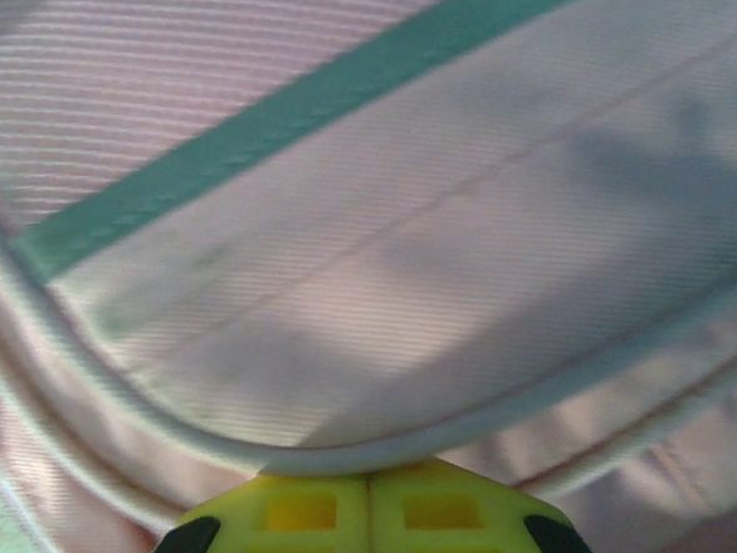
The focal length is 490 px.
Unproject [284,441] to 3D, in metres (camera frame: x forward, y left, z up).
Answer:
(0.077, 0.013, -0.026)

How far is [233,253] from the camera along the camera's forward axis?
0.073 meters

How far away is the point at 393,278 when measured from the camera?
74mm

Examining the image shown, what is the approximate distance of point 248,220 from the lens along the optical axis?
7.3 centimetres

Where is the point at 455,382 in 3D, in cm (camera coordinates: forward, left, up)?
(7.7, -1.4, -1.7)

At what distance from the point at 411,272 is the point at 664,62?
0.051m

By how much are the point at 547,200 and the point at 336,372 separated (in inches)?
1.63

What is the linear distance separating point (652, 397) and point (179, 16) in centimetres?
10.2

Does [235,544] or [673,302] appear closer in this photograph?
[235,544]

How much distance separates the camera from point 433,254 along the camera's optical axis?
7.4 cm

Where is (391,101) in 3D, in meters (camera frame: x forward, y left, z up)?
(0.073, -0.003, 0.026)

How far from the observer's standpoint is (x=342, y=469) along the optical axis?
0.242ft

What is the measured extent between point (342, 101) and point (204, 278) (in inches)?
1.32

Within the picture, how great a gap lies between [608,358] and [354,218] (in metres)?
0.048

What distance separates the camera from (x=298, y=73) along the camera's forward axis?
7.3 centimetres

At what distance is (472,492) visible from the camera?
0.228 ft

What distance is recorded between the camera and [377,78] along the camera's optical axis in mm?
73

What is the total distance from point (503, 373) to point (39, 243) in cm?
7.6

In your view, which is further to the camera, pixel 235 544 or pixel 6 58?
pixel 6 58

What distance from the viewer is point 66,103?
0.250 ft
